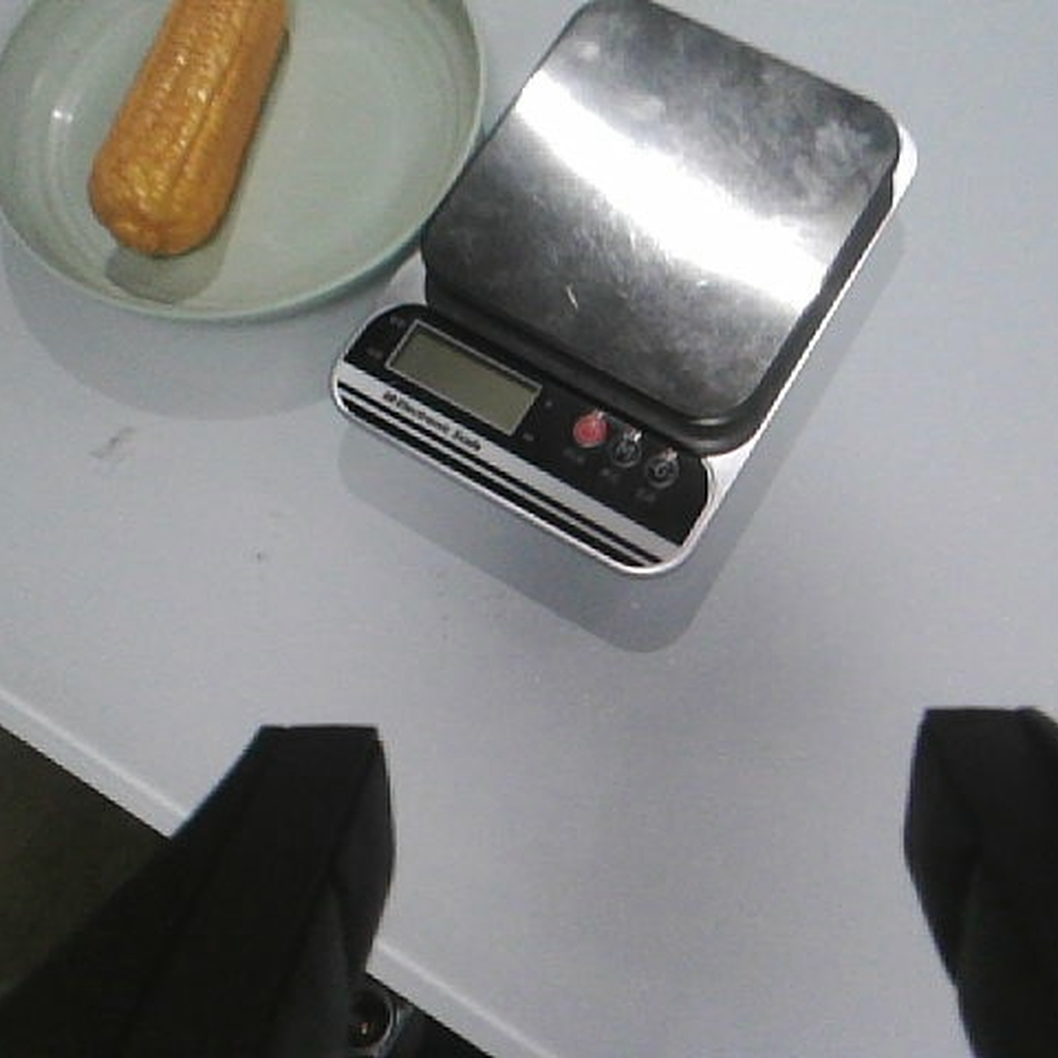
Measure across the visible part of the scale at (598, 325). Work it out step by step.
Real span ≈ 19.7 cm
Opposite edges: (491, 498), (754, 49)
Apparent span = √((754 − 491)² + (498 − 49)²) = 520 px
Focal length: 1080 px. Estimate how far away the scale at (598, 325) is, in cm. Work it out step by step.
Depth = focal length × real span ÷ apparent span = 1080 × 19.7 ÷ 520 = 40.9 cm
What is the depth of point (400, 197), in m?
0.429
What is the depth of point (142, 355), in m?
0.419
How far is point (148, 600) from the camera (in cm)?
38.6
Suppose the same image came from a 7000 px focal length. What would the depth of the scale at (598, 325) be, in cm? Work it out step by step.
Depth = focal length × real span ÷ apparent span = 7000 × 19.7 ÷ 520 = 265.2 cm
